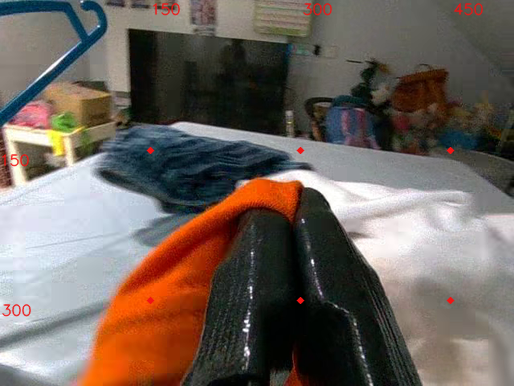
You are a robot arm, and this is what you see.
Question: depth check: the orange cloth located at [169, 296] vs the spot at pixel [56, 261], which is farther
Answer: The spot at pixel [56, 261]

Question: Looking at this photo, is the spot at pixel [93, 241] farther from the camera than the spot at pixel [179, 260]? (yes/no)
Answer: Yes

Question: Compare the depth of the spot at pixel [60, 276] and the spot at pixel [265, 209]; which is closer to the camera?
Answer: The spot at pixel [265, 209]

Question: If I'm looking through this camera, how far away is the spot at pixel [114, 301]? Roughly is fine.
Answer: 96 mm

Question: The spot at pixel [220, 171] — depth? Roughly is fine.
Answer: 422 mm

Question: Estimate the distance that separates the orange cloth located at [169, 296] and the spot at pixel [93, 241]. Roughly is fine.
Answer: 292 mm

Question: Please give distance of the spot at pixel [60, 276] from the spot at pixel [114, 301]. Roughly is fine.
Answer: 232 mm

